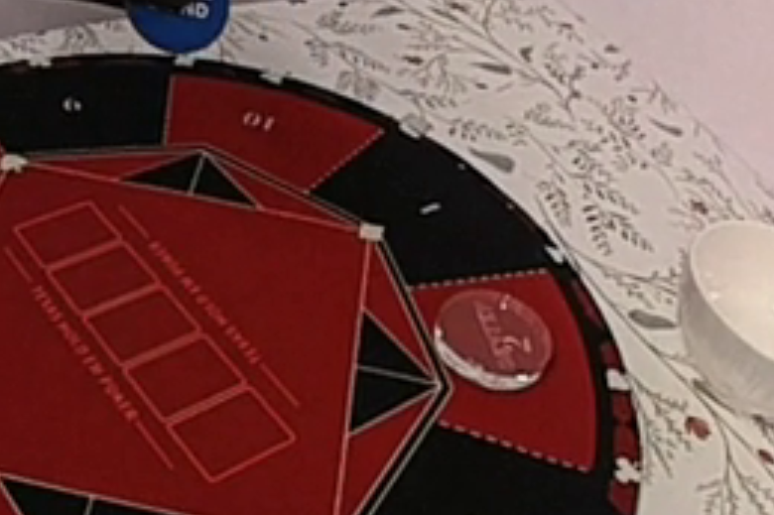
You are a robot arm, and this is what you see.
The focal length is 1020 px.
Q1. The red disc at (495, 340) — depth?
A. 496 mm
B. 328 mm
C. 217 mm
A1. A. 496 mm

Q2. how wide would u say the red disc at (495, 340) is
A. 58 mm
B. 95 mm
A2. A. 58 mm

